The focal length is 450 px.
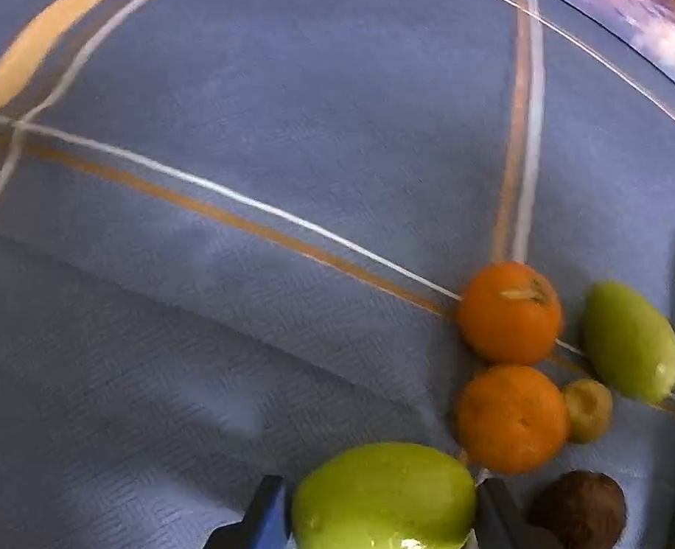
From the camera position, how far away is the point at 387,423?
132 millimetres

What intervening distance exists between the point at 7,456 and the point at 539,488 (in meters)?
0.179

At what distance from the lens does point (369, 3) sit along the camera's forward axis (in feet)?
0.664

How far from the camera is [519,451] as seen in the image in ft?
0.380

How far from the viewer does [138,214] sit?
0.137 m

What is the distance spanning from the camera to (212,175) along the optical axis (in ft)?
0.485

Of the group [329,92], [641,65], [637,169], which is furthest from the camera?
[641,65]

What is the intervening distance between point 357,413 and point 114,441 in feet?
0.241

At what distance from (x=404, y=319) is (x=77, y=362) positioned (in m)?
0.104

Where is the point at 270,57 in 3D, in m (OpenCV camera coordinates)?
(-0.029, -0.092, 0.173)

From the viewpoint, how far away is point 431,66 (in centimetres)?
19.4

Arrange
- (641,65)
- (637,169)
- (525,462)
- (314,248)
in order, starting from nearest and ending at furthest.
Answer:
(525,462), (314,248), (637,169), (641,65)

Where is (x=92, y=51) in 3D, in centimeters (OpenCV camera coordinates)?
(-10.4, -10.0, 15.7)

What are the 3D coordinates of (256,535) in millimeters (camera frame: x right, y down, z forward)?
(-18, 53, 82)

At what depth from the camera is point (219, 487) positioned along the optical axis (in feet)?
0.375

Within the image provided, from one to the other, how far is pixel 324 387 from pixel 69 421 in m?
0.079

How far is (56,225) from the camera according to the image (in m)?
0.129

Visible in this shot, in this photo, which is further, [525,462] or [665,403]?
[665,403]

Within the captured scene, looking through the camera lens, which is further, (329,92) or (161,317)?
(329,92)

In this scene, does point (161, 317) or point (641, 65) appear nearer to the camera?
point (161, 317)

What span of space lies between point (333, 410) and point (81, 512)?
3.27 inches

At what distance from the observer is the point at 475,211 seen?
169 millimetres

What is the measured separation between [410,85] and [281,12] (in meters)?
0.070
